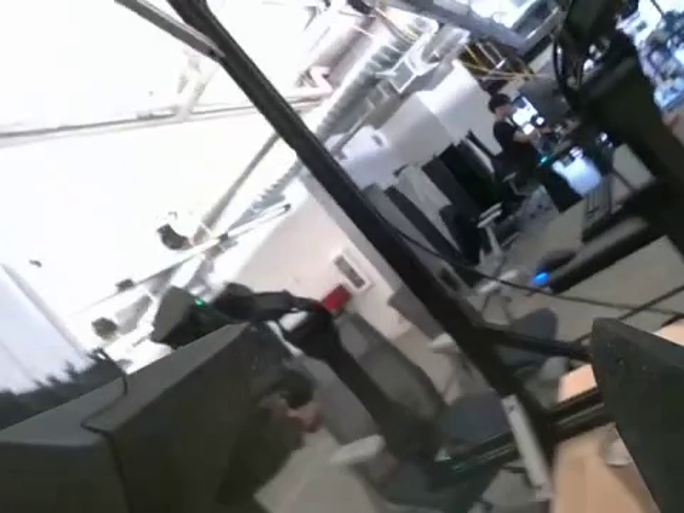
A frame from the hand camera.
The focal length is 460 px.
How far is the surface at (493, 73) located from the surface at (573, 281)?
I'd say 4.433 m.
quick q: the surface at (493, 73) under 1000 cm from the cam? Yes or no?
yes
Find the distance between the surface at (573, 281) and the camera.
It's roughly 1.162 m from the lens.
